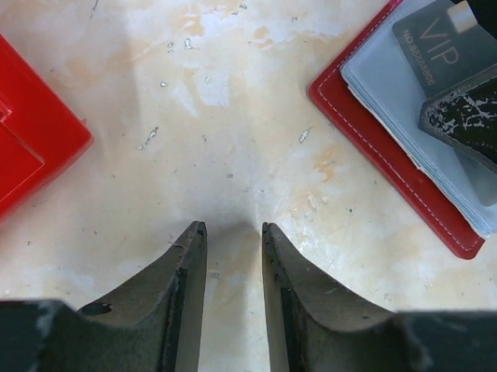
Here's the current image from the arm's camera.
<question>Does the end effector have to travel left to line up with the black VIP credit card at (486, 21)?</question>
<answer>No</answer>
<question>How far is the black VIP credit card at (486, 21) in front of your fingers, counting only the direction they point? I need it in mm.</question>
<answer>~72 mm</answer>
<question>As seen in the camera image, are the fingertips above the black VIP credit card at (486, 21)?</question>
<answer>No</answer>
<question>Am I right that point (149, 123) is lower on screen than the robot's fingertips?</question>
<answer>No</answer>
